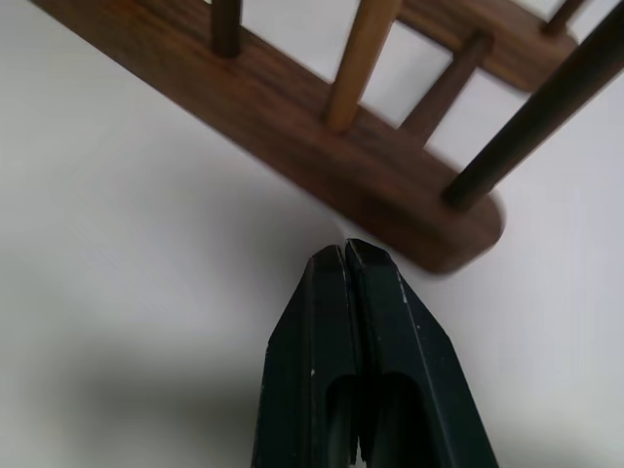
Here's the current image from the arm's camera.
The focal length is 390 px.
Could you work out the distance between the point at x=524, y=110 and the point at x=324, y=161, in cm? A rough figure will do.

approx. 5 cm

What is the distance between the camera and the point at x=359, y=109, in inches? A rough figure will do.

approx. 5 in

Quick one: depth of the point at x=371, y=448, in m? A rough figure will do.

approx. 0.06 m

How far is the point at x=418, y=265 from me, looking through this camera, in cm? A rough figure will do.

approx. 11 cm

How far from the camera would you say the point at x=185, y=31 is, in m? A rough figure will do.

approx. 0.12 m

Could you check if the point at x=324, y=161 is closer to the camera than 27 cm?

yep

